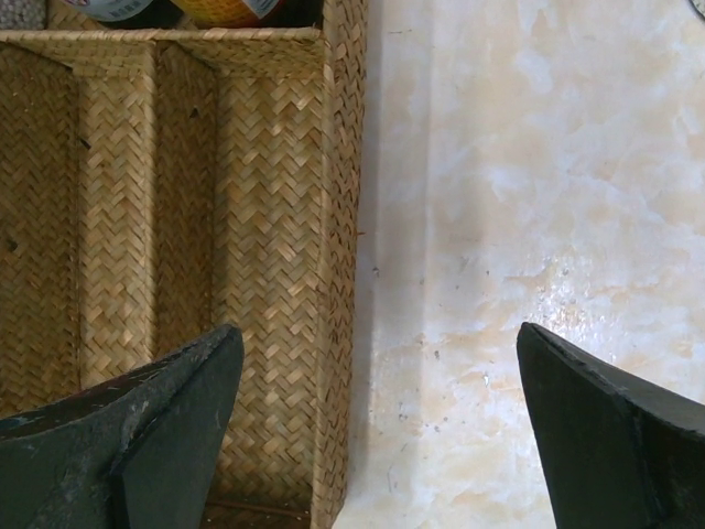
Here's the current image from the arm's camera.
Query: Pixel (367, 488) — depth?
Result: It's 27.5 cm away.
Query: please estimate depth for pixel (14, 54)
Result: That's 24.7 cm.
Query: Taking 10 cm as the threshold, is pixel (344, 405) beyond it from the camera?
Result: Yes
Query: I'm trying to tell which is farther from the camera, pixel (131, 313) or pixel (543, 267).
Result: Pixel (131, 313), I'd say.
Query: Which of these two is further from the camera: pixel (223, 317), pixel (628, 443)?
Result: pixel (223, 317)
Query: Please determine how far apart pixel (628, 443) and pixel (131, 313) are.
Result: The distance is about 28.2 cm.
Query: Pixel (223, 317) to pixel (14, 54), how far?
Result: Around 16.6 cm.
